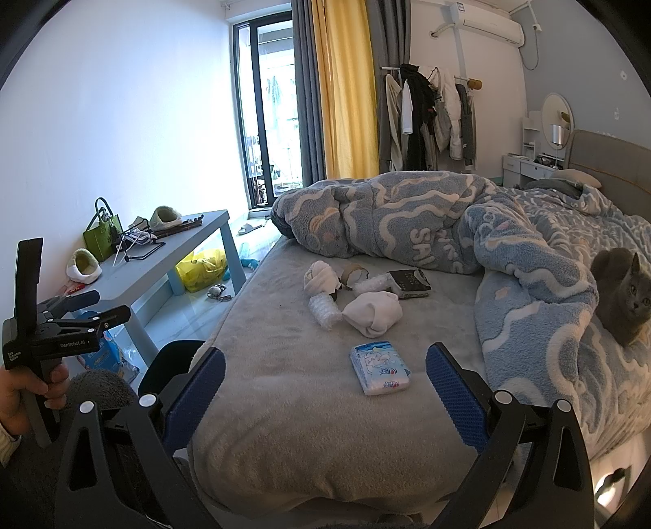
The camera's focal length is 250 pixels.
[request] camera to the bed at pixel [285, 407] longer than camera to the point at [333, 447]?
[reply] Yes.
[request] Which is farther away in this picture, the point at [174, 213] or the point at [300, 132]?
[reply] The point at [300, 132].
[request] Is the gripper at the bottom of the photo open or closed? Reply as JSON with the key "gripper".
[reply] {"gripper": "open"}
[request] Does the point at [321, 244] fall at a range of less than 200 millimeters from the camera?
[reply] No.
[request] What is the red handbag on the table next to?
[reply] The handbag on the table is green, not red, and it is next to some cables and a dark flat object.
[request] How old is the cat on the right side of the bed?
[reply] I can't tell the cat's age from this photo.
